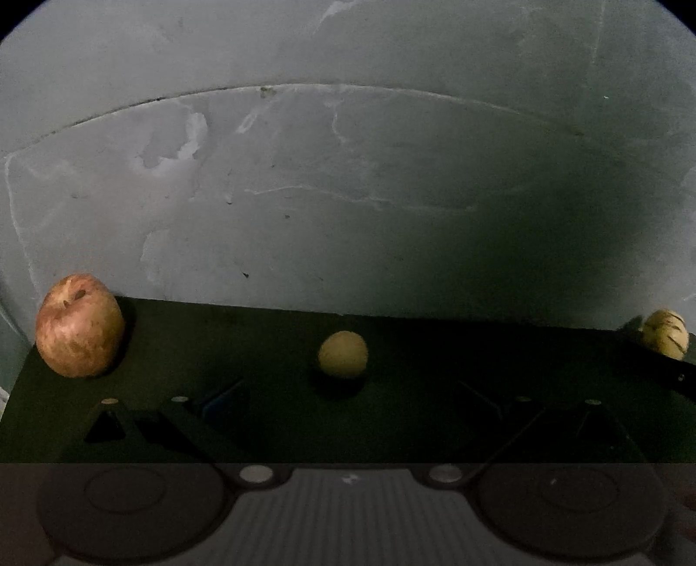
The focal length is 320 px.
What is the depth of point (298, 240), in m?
0.18
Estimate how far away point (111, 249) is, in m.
0.18
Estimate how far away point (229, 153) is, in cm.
13.7
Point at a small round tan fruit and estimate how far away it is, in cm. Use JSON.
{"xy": [344, 350], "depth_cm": 16.9}
